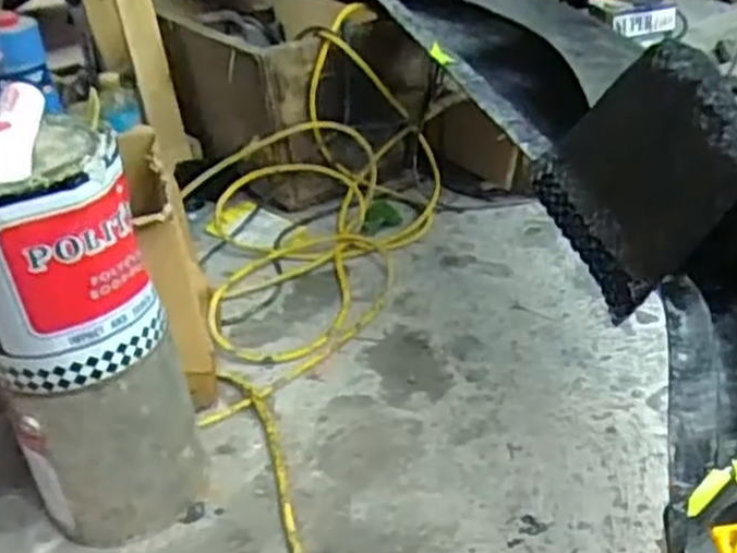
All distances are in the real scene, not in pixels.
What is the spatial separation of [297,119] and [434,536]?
0.769 m

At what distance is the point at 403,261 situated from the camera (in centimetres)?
133.5

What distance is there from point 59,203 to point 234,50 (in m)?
0.697

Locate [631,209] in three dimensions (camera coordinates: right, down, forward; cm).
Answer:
(22.9, -5.8, 71.0)

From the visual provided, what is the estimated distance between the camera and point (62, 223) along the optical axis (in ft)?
2.446

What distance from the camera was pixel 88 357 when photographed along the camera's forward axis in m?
0.813

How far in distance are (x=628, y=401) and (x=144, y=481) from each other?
0.553 meters

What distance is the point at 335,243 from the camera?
137.5 centimetres

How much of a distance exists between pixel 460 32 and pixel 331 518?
0.774 metres

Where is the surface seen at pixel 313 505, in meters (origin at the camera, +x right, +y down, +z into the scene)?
(-0.056, 0.247, 0.937)

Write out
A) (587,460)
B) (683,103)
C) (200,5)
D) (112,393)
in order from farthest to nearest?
1. (200,5)
2. (587,460)
3. (112,393)
4. (683,103)

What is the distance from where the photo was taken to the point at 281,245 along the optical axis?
1.428m

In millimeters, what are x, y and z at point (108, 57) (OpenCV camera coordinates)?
(-500, -430, 1730)

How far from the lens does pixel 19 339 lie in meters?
0.793

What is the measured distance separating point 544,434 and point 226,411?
0.394 metres

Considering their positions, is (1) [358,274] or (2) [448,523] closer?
(2) [448,523]

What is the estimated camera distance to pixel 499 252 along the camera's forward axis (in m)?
1.337

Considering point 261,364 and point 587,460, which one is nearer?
point 587,460

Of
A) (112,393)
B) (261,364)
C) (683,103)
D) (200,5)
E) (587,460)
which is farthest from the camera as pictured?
(200,5)

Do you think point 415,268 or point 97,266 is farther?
point 415,268

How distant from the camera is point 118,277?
809 mm

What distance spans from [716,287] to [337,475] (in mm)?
476

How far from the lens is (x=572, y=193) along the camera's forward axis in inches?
30.77
